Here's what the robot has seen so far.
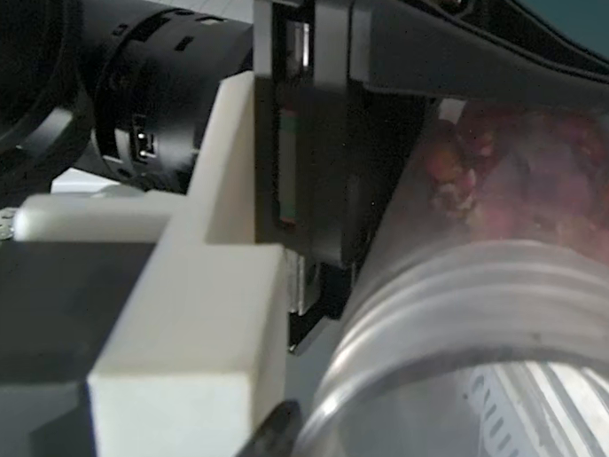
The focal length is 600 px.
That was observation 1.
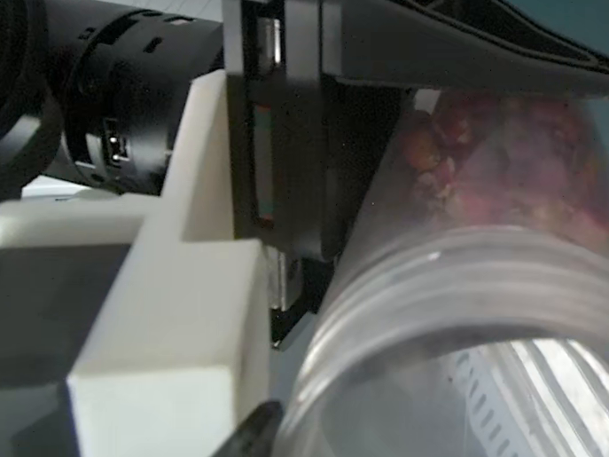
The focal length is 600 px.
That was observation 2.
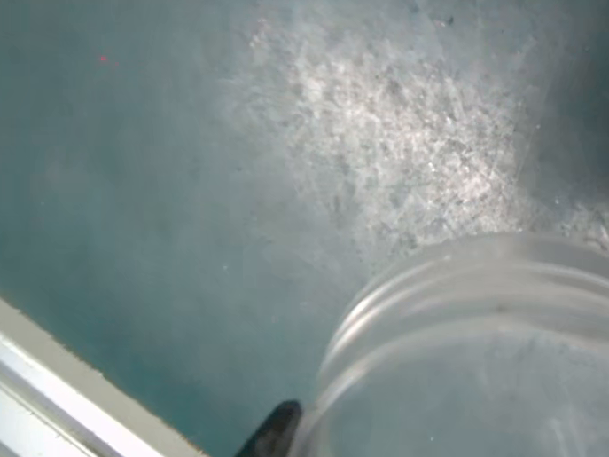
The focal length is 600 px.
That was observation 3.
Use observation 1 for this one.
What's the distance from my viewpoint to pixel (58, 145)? About 0.19m
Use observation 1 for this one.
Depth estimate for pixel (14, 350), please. About 0.10m
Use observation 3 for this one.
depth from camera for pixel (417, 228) About 0.16m
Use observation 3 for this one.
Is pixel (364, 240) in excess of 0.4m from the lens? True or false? False
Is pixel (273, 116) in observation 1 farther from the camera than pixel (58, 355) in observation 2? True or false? True
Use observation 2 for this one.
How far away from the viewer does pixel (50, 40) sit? About 0.19m
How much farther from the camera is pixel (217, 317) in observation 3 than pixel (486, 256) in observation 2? 0.12m
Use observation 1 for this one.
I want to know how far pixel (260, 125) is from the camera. About 0.15m
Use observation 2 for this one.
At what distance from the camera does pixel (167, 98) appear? About 0.18m
